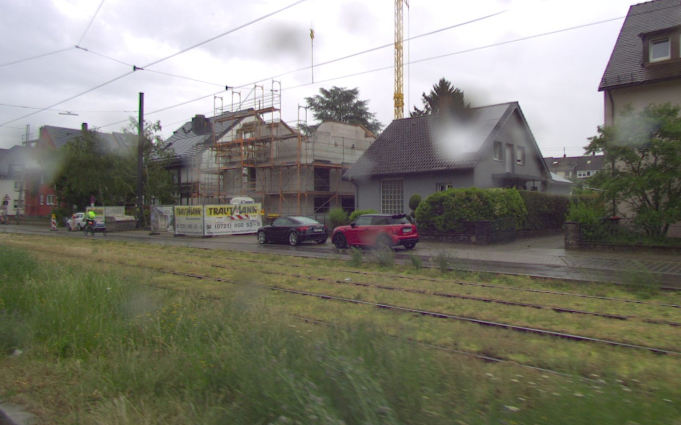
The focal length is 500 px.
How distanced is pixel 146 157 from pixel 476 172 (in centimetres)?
3073

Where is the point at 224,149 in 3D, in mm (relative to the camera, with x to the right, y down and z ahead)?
(-9697, -5199, 42710)

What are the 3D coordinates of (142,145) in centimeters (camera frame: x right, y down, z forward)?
(-1638, -546, 4279)

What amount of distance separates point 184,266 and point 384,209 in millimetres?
18606

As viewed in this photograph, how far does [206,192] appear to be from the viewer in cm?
4705

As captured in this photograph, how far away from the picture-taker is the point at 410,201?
29.7m

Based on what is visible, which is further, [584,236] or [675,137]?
[675,137]

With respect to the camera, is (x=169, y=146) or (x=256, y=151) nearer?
(x=256, y=151)

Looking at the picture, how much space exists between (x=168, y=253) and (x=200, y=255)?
155 centimetres

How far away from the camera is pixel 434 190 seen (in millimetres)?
28522

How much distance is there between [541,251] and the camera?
57.8ft

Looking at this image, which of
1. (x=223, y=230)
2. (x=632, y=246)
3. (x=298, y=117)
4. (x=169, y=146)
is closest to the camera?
(x=632, y=246)

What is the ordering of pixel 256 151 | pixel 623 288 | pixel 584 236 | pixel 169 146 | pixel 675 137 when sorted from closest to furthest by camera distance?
pixel 623 288
pixel 584 236
pixel 675 137
pixel 256 151
pixel 169 146

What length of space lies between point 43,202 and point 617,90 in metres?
68.4

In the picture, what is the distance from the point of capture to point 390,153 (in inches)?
1262

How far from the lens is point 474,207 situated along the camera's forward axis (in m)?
21.7

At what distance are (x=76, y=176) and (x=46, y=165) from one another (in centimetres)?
1394

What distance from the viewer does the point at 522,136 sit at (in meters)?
30.9

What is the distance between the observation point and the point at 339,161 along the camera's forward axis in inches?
1589

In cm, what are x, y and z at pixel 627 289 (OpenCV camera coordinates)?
(518, 136, 875)

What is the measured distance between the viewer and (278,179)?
39.2 meters

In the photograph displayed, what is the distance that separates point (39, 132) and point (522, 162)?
210 ft

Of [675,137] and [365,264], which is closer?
[365,264]
